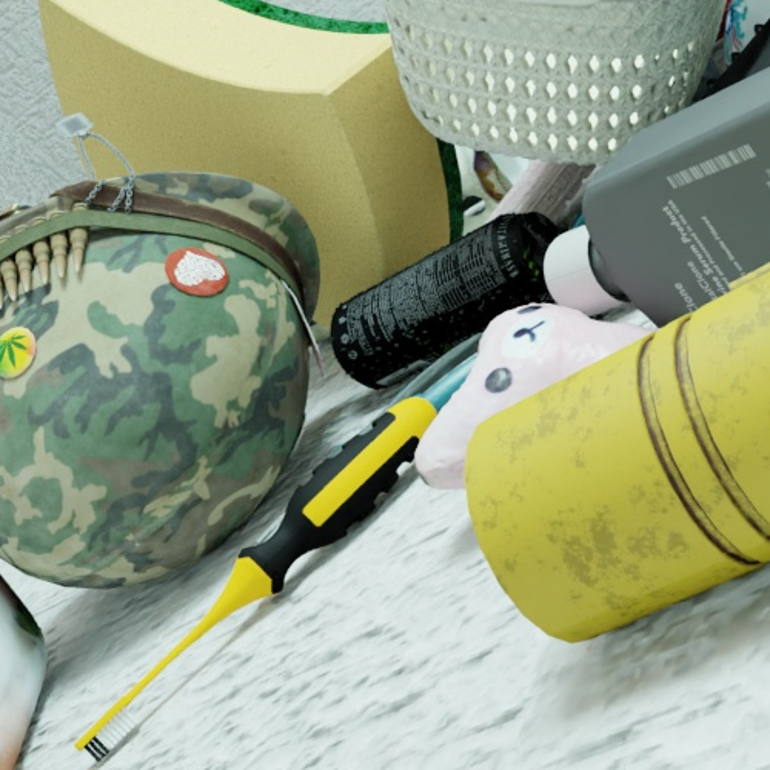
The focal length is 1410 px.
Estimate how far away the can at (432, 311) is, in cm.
73.9
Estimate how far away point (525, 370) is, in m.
0.506
